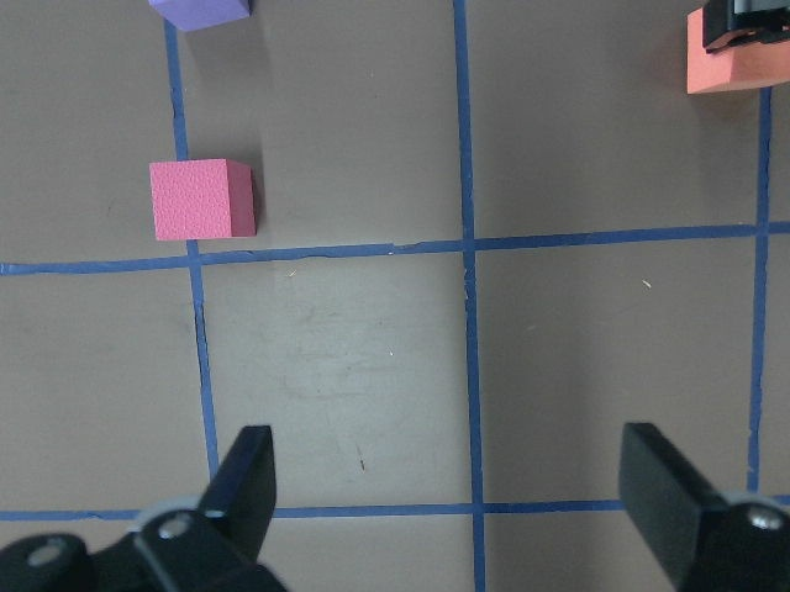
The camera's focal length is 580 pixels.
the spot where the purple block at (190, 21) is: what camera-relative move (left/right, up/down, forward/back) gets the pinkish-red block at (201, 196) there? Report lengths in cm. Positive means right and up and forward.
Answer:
[-1.7, +14.5, +2.2]
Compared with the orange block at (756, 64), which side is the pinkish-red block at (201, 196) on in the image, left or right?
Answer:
left
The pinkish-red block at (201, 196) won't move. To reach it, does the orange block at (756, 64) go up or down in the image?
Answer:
down
